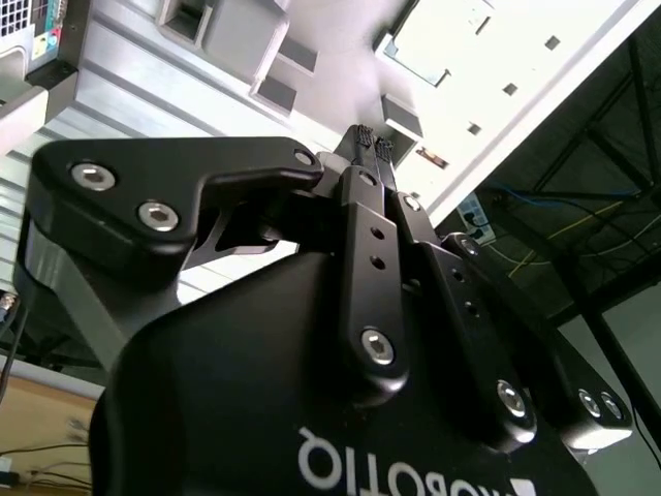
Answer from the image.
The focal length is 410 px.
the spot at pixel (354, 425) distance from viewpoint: 7 cm
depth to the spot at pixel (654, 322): 117 cm
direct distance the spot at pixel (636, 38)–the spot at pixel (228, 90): 115 cm
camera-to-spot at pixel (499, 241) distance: 144 cm
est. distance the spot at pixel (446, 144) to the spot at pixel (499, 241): 120 cm
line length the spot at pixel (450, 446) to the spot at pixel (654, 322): 145 cm
